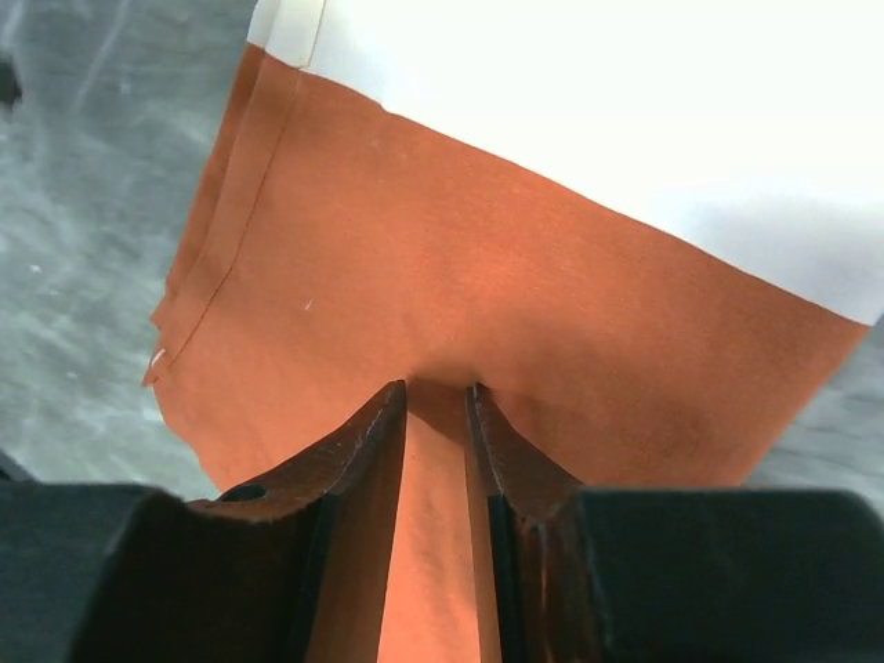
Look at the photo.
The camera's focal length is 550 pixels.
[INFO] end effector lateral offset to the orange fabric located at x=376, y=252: 1.5 centimeters left
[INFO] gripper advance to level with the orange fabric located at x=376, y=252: 2.7 centimeters
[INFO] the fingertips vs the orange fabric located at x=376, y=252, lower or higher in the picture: lower
